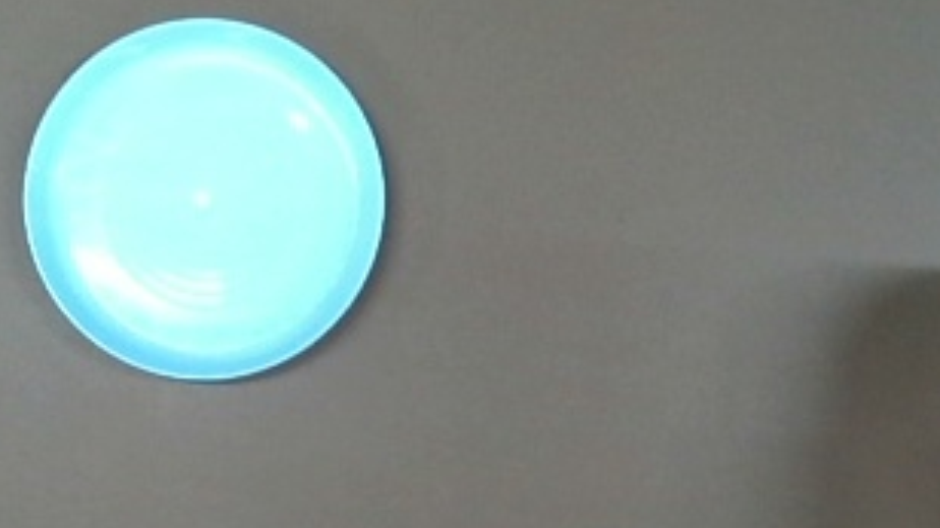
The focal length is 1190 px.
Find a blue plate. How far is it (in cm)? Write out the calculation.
Location: (202, 178)
Edges: (77, 71), (332, 326)
Size in the image = sqrt((332 - 77)**2 + (326 - 71)**2) = 361 px
True size ~ 18.6 cm
Depth = focal length * true size / size in the image = 1190 * 18.6 / 361 = 61.3 cm
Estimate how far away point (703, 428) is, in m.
0.63
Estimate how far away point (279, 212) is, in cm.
62.1
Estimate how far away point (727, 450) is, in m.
0.63
